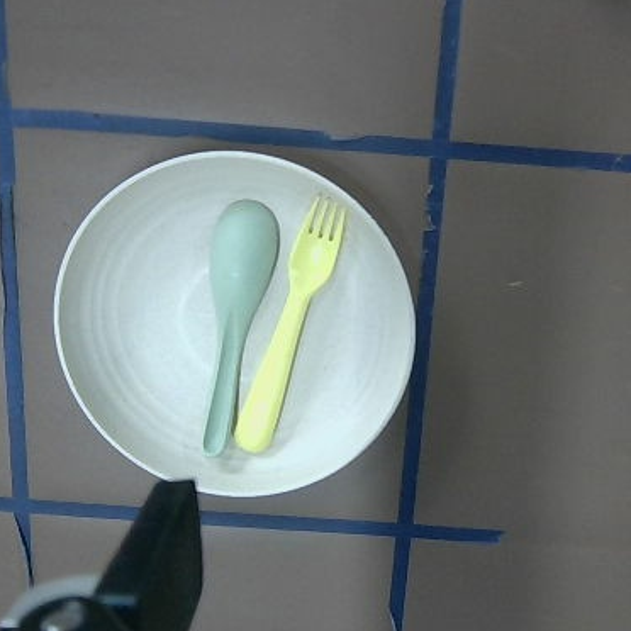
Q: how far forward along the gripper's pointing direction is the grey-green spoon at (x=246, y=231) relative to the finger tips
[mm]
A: 288 millimetres
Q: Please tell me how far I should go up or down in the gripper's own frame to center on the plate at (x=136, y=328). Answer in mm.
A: Down by 38 millimetres
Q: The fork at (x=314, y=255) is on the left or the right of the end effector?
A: Left
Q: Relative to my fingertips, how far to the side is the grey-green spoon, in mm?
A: Left by 91 millimetres
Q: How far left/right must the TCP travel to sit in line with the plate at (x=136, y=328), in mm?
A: Left by 159 millimetres
